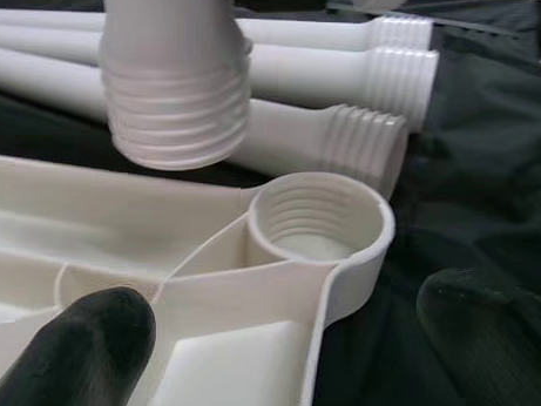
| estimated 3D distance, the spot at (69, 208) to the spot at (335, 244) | 116 mm |
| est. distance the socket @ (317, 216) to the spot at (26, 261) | 110 mm |
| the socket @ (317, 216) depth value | 186 mm |
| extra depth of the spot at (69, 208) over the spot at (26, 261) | 36 mm |
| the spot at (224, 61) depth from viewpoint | 150 mm |
